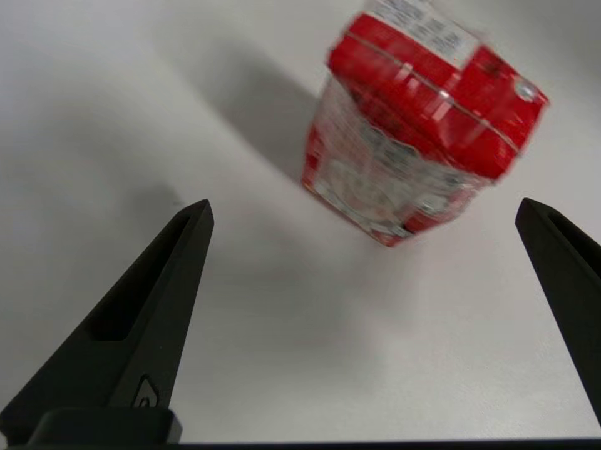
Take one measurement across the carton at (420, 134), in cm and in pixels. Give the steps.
Actual size ≈ 4.6 cm
Opposite edges: (326, 64), (489, 185)
Apparent size = sqrt((489 - 326)^2 + (185 - 64)^2) = 203 px
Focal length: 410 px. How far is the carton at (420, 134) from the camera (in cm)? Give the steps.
Distance from the camera = focal length * actual size / apparent size = 410 * 4.6 / 203 = 9.3 cm
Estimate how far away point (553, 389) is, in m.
0.163
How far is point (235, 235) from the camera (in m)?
0.164
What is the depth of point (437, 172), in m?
0.095
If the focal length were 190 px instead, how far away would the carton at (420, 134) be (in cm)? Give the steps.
Distance from the camera = focal length * actual size / apparent size = 190 * 4.6 / 203 = 4.3 cm
